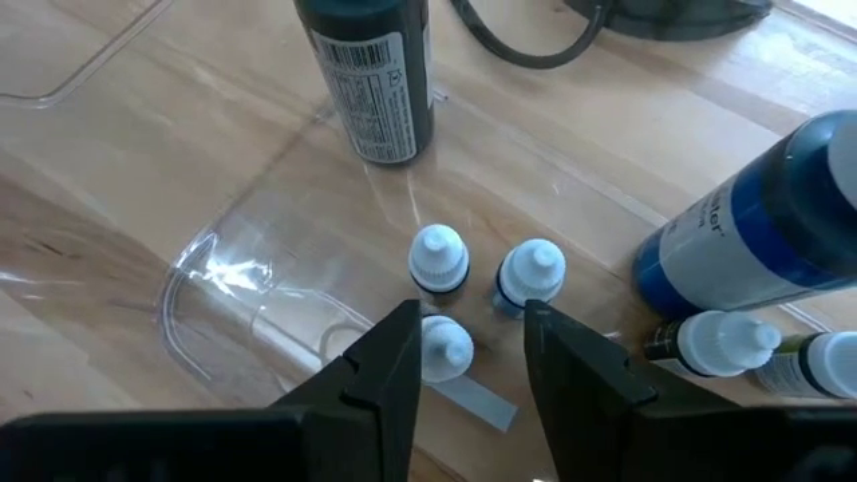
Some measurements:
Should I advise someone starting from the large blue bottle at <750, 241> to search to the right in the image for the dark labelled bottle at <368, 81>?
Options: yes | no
no
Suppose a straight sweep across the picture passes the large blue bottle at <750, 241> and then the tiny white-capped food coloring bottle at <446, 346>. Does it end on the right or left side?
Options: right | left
left
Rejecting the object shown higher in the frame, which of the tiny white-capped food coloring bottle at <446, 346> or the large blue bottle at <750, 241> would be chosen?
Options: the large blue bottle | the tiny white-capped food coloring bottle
the tiny white-capped food coloring bottle
